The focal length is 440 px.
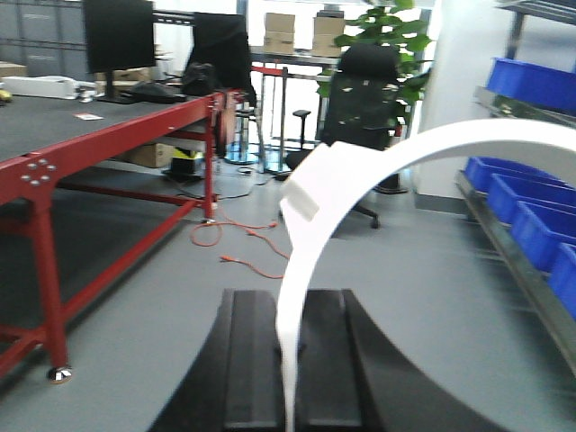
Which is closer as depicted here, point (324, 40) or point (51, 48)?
point (51, 48)

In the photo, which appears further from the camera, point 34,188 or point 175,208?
point 175,208

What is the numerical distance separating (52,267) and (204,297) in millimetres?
753

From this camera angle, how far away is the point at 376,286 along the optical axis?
220.8cm

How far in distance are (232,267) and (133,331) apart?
62.7cm

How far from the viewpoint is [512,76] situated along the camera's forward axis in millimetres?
2155

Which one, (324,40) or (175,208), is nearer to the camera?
(175,208)

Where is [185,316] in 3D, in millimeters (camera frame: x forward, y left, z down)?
(1896, 433, 482)

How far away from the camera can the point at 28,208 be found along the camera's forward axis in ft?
4.124

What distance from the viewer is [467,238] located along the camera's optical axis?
9.148ft

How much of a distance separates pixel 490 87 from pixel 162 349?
2.043m

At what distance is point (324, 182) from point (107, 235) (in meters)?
2.599

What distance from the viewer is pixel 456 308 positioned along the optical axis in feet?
6.808

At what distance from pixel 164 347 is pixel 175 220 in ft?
3.091

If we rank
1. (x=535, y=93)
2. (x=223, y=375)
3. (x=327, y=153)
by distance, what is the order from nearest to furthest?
(x=223, y=375), (x=327, y=153), (x=535, y=93)

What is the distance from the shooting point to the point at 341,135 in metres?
3.069

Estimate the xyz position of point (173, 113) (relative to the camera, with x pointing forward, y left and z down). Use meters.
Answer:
(2.101, 0.539, -0.413)

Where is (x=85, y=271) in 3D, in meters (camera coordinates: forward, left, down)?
(2.177, 0.977, 0.334)

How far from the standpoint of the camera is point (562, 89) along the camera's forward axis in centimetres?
215.5

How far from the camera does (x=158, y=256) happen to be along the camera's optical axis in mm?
2361

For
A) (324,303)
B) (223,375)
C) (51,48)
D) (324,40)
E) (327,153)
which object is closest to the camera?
(223,375)

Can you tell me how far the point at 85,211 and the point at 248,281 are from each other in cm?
131.6

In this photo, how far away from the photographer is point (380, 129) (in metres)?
2.665
